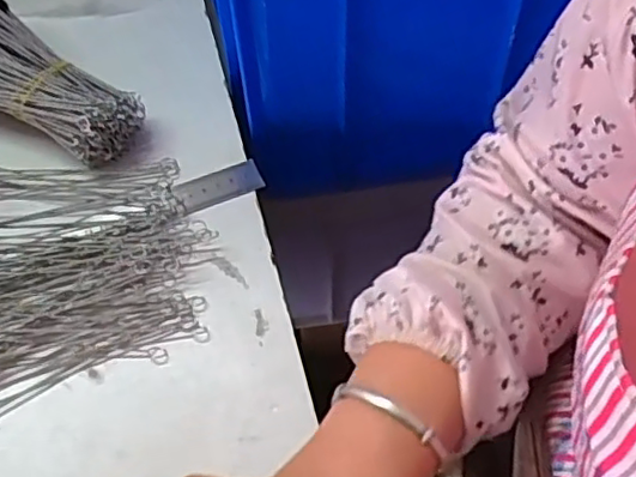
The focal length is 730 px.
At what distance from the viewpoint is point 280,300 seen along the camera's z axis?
0.449 metres

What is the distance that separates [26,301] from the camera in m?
0.432

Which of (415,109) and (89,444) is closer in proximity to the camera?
(89,444)

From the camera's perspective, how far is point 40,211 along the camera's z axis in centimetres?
47.7

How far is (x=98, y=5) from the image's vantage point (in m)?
0.617

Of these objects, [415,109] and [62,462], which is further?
[415,109]

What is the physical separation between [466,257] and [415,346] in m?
0.050

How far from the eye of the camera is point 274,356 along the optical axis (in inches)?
16.88

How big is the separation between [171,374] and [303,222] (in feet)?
0.858

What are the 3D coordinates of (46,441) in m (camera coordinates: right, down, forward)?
(-0.151, 0.113, 0.398)

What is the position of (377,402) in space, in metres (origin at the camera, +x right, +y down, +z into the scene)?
(0.026, 0.071, 0.323)

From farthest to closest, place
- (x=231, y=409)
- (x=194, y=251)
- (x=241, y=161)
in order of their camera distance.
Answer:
1. (x=241, y=161)
2. (x=194, y=251)
3. (x=231, y=409)

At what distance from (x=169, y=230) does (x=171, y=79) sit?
0.142 meters

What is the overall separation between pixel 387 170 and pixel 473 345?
0.267 metres

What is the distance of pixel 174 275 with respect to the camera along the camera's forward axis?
1.480 ft

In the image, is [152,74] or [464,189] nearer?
[464,189]

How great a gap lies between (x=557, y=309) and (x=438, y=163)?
0.240 metres

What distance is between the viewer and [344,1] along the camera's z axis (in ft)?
1.460

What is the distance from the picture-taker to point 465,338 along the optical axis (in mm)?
317

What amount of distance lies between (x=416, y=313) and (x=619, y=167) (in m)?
0.104

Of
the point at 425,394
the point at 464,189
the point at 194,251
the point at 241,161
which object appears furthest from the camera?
the point at 241,161

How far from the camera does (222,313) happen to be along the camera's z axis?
0.442m

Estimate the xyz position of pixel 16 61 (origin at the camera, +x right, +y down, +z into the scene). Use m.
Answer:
(-0.215, -0.126, 0.506)
